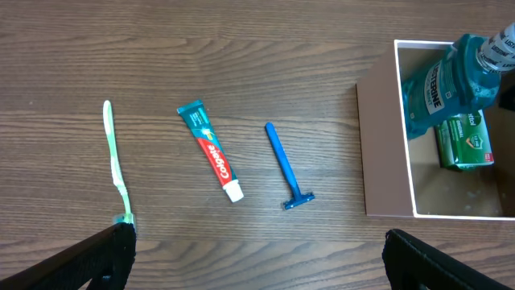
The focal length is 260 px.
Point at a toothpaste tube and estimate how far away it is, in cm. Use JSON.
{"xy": [191, 112], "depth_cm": 34.6}
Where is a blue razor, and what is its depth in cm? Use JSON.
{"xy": [301, 198], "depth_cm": 32.7}
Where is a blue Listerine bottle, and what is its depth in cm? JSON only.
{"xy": [453, 89], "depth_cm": 25.0}
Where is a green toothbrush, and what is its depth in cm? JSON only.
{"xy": [118, 184], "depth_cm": 32.2}
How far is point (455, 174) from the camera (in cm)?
34.8
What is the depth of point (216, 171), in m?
0.32
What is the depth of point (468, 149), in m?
0.33
